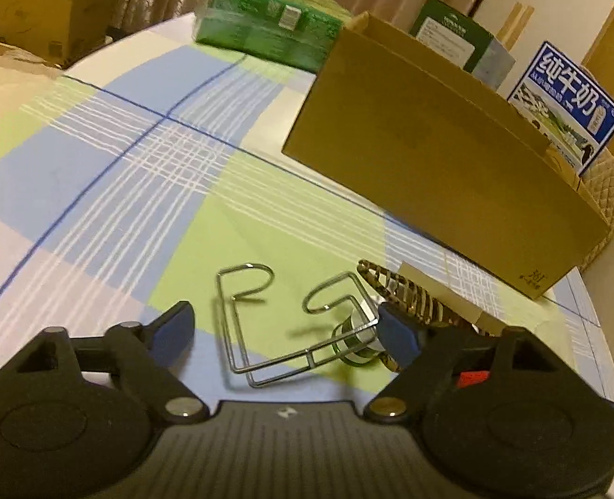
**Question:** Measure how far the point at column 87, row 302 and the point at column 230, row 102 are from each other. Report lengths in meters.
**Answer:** 0.256 metres

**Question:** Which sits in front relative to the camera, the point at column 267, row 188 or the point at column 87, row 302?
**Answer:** the point at column 87, row 302

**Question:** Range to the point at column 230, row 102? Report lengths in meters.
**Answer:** 0.329 metres

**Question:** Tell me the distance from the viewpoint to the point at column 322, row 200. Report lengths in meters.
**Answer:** 0.289 metres

